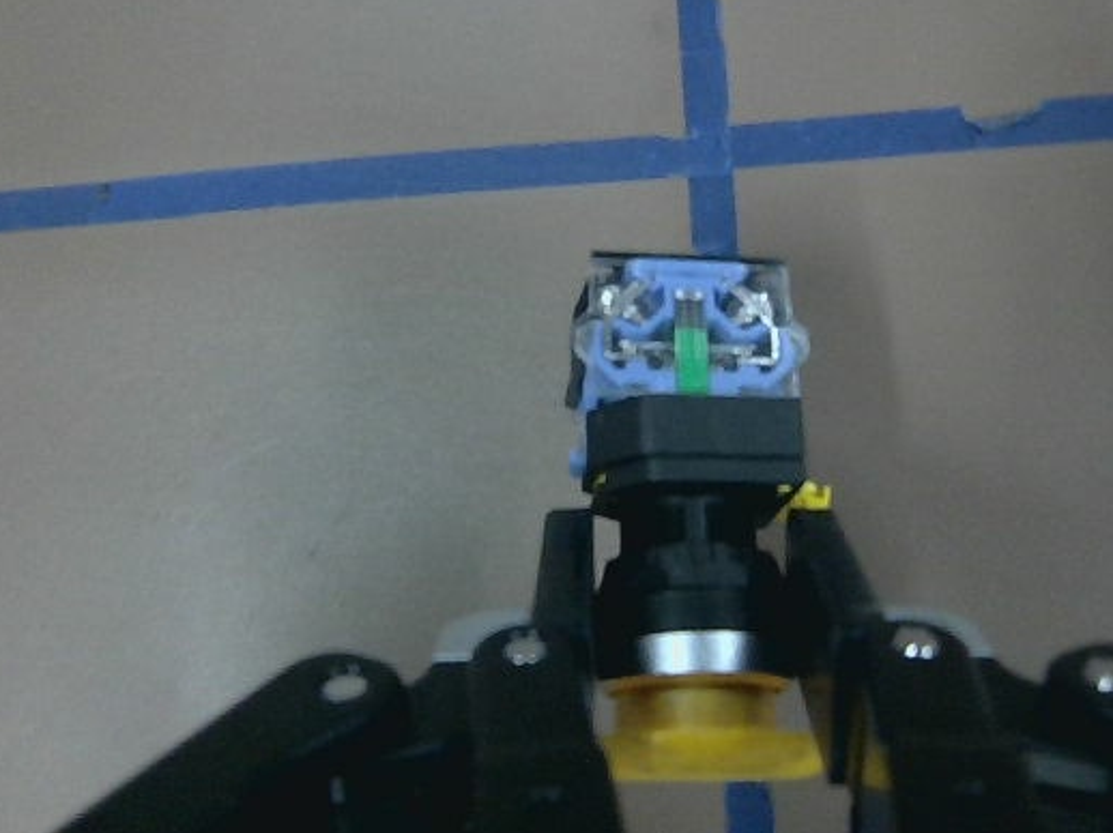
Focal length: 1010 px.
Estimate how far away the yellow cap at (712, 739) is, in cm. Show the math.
True span ≈ 1.3 cm
Endpoints: (712, 675), (712, 780)
Span in pixels = 780 - 675 = 105 px
Distance from the camera = focal length × true span / span in pixels = 1010 × 1.3 / 105 = 12.5 cm
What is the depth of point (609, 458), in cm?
14.9
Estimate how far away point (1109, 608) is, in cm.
18.4
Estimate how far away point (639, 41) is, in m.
0.21
